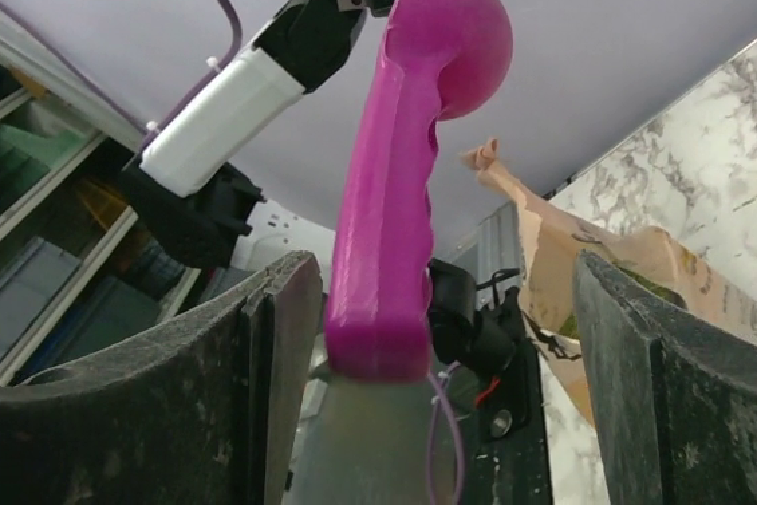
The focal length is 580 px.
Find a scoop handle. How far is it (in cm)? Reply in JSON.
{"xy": [377, 334], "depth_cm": 11.2}
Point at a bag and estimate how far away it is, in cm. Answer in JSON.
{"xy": [645, 253], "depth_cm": 32.5}
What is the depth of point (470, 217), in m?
0.940
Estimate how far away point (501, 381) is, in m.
0.667
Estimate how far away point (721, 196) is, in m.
0.589
